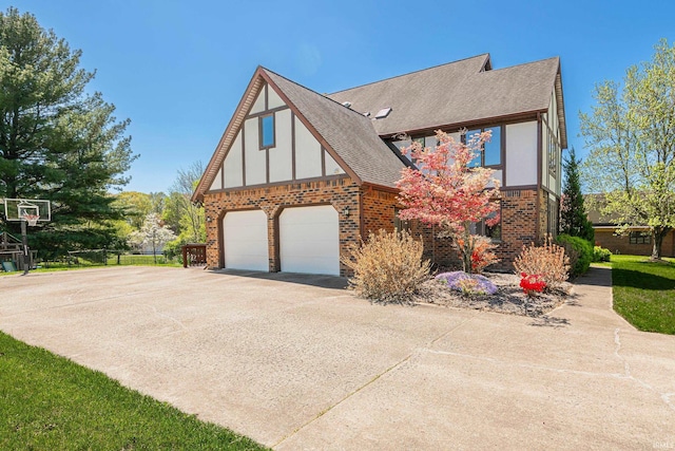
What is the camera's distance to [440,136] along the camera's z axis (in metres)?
9.67

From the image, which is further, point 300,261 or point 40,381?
point 300,261

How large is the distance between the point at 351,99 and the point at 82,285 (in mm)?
16260

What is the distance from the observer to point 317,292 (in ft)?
30.4

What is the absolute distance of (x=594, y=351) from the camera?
491 centimetres

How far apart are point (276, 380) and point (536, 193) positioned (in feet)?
38.3

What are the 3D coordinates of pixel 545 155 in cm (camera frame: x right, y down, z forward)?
(802, -268, 1341)

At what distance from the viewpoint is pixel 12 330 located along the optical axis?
6238 millimetres

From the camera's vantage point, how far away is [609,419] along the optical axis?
3154 mm

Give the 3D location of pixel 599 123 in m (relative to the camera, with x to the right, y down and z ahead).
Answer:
(15.84, -6.18, 21.06)

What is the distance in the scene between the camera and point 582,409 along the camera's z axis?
3334 mm

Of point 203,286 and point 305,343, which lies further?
point 203,286

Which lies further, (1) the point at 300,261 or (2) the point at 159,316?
(1) the point at 300,261

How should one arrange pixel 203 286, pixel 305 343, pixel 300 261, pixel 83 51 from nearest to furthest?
pixel 305 343
pixel 203 286
pixel 300 261
pixel 83 51

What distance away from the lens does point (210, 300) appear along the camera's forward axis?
8430mm

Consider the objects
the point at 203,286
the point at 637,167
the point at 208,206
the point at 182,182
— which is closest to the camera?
the point at 203,286

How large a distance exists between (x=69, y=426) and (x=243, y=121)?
40.7 feet

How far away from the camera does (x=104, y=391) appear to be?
374 cm

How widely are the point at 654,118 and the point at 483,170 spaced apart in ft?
58.1

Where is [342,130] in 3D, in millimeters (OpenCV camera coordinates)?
(181, -3623, 13297)

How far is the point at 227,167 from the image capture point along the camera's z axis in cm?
1462

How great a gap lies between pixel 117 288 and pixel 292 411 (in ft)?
30.7

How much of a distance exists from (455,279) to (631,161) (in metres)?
19.0
